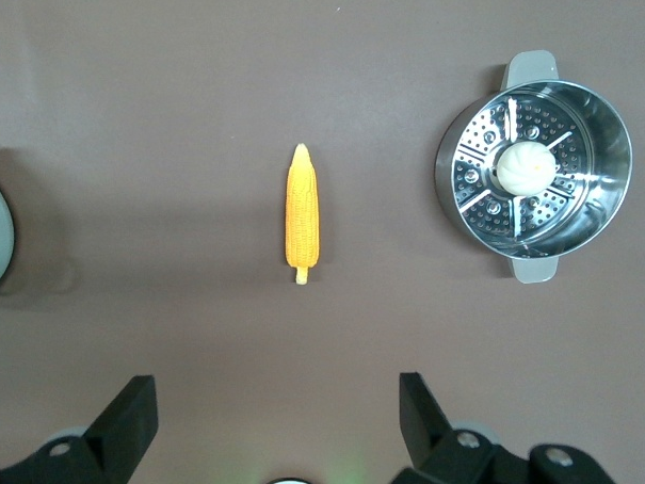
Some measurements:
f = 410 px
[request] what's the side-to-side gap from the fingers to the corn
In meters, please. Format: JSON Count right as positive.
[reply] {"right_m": 0.009}
